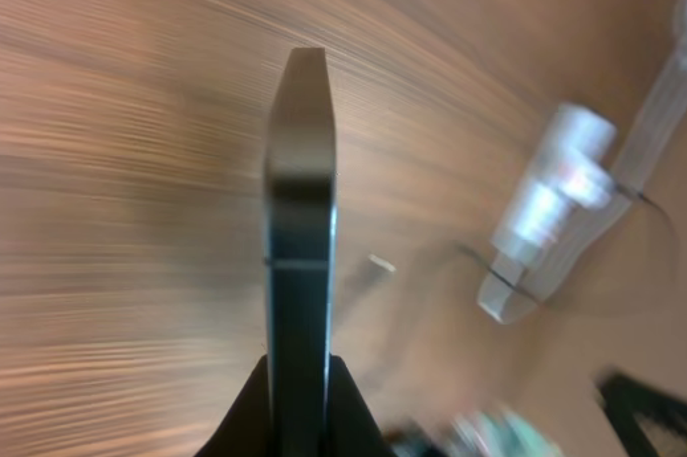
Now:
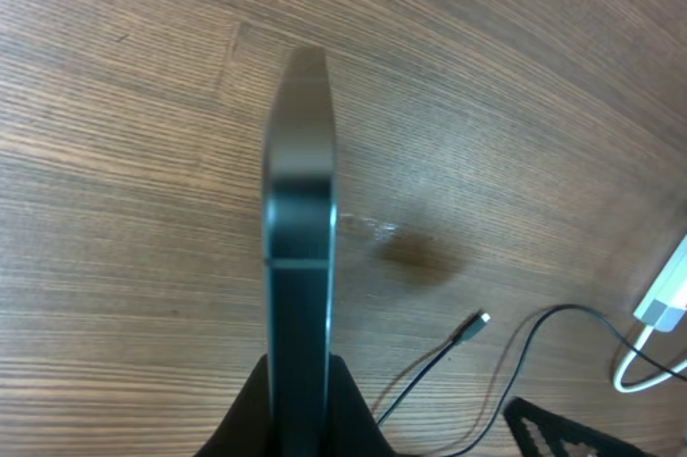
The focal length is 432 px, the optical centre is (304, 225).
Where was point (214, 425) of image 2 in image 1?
[121, 407]
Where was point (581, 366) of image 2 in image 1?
[453, 293]
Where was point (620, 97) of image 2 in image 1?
[479, 54]
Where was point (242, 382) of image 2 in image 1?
[147, 358]
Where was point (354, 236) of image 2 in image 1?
[251, 198]
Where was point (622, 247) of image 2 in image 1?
[482, 188]
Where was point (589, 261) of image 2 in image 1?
[457, 203]
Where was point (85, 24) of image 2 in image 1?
out of view
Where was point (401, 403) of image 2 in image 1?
hidden
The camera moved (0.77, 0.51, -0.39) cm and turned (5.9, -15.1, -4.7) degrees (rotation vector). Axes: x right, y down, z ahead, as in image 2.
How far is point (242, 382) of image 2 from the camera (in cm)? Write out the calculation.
Match in image 1: (147, 358)
Lens distortion: small
Corrected for the turn = (147, 358) rotated by (-5.9, 15.1, 4.7) degrees = (252, 390)
Shift in x = 252 - 242 = 10 px
Pixels from centre = 252 - 304 = -52 px
Depth = (focal length * move right - pixels from centre * move ahead) / shift = (432 * 0.77 - (-52) * (-0.39)) / 10 = (332.64 - 20.28) / 10 = 312.36 / 10 = 31.2 cm
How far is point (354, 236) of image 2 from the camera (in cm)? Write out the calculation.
Match in image 1: (251, 198)
Lens distortion: small
Corrected for the turn = (251, 198) rotated by (-5.9, 15.1, 4.7) degrees = (366, 243)
Shift in x = 366 - 354 = 12 px
Pixels from centre = 366 - 304 = 62 px
Depth = (focal length * move right - pixels from centre * move ahead) / shift = (432 * 0.77 - 62 * (-0.39)) / 12 = (332.64 - (-24.18)) / 12 = 356.82 / 12 = 29.7 cm
